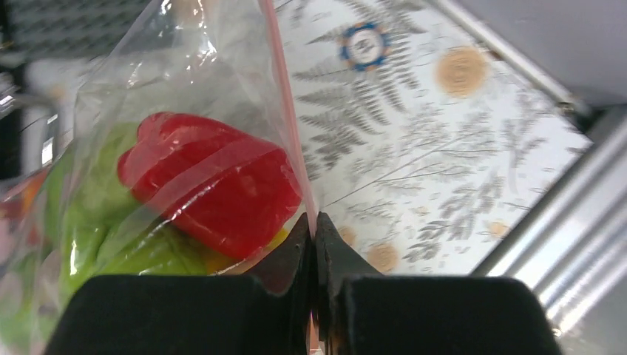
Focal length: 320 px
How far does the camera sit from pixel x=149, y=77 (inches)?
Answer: 11.2in
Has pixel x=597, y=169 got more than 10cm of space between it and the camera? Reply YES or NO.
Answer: YES
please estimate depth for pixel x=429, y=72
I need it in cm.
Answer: 27.0cm
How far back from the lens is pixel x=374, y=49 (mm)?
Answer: 271mm
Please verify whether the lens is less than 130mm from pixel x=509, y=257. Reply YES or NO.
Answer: NO
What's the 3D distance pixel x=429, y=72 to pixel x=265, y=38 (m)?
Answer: 0.144m
